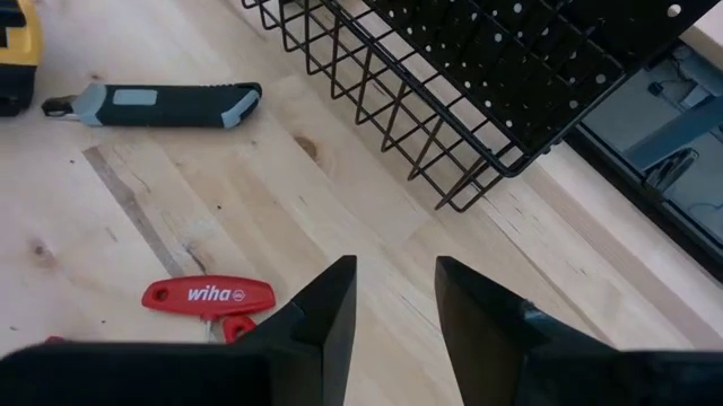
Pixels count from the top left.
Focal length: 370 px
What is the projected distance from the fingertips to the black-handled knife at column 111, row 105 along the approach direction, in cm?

17 cm ahead.

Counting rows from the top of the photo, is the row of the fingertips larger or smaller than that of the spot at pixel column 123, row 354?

The row number is smaller for the fingertips.

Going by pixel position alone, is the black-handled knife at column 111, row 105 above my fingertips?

Yes.

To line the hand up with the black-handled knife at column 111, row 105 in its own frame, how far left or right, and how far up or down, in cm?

Move 19 cm left and 3 cm up.

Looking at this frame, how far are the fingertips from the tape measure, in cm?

About 29 cm.

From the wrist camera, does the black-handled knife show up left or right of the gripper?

The answer is left.

